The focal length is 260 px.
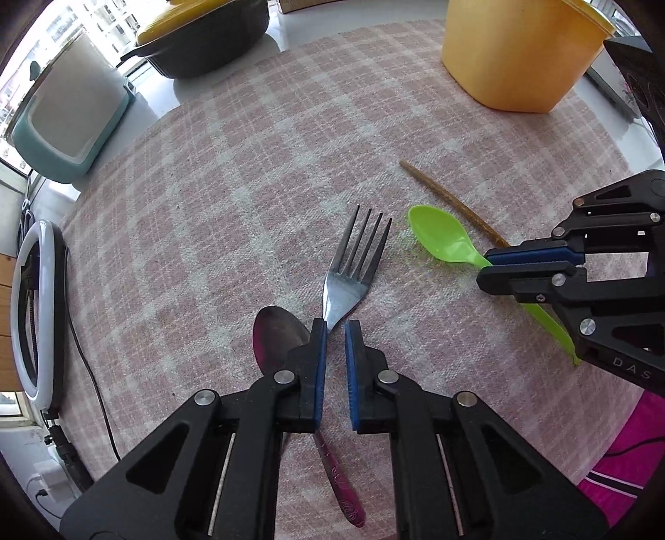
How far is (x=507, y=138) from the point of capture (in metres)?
0.15

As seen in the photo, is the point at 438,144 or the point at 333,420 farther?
the point at 438,144

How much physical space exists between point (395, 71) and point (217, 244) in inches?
7.98

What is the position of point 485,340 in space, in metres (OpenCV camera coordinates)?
(0.089, 0.046, 0.126)

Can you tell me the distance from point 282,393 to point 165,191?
178 mm

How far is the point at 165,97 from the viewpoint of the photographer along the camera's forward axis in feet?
0.66

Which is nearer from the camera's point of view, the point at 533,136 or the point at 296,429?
the point at 296,429

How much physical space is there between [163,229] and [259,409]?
156 millimetres

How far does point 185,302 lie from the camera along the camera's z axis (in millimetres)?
144

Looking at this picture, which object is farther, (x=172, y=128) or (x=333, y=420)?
(x=172, y=128)

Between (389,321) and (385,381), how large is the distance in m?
0.06

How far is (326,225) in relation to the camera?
14.8 centimetres

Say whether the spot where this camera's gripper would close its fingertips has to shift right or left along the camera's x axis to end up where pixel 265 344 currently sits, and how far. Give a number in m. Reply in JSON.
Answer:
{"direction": "left", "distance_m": 0.035}

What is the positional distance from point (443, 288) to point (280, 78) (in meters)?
0.21

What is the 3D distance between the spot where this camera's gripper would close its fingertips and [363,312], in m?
0.02

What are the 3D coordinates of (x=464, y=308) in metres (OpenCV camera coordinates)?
(0.075, 0.026, 0.132)

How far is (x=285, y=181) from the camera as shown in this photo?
0.512ft

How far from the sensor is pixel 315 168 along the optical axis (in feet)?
0.51

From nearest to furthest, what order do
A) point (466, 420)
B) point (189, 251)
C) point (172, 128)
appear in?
point (466, 420)
point (189, 251)
point (172, 128)

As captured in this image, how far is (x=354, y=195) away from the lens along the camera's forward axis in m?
0.15

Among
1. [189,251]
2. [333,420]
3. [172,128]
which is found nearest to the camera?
[333,420]

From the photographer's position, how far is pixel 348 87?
0.17 m

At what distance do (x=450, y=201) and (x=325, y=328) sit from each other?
10.7 centimetres

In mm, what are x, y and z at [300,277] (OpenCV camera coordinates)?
(-18, 8, 143)

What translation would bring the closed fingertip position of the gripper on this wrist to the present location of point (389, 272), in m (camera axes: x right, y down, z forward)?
(0.031, -0.029, 0.009)

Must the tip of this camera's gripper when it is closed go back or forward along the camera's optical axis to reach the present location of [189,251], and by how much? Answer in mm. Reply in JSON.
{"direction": "forward", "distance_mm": 21}

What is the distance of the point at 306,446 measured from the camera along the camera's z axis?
121 mm
